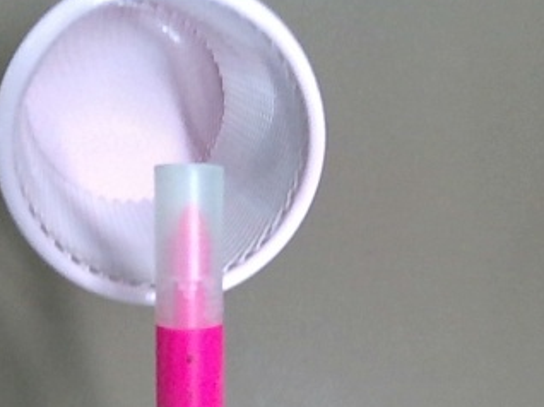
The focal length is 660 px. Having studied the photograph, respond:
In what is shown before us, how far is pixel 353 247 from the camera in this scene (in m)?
0.32

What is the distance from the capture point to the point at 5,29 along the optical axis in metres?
0.25

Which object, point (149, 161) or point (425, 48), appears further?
point (425, 48)

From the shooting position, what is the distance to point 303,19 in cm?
28.5

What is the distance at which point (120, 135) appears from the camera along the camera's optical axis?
265 mm

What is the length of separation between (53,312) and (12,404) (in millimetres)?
48

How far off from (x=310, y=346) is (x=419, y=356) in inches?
2.62

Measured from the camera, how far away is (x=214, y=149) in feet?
0.91

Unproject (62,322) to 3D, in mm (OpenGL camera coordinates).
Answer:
(-92, -52, -282)

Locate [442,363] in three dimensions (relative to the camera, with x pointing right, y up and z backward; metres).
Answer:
(0.093, -0.088, -0.361)

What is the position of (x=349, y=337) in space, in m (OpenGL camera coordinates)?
(0.039, -0.069, -0.336)

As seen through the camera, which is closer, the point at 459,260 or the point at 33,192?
the point at 33,192

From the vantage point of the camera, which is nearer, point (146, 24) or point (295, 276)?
point (146, 24)

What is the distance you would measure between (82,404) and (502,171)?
0.23m

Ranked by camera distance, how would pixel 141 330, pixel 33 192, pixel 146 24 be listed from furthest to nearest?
pixel 141 330, pixel 146 24, pixel 33 192

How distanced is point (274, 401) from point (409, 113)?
155 mm

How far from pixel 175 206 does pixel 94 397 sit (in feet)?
0.62

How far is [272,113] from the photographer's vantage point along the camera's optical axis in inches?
8.64

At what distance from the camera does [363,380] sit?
346 mm

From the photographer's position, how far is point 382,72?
30.3 centimetres

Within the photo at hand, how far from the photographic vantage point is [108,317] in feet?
0.95

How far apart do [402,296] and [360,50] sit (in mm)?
125

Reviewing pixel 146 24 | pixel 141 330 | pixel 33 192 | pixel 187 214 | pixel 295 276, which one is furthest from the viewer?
pixel 295 276
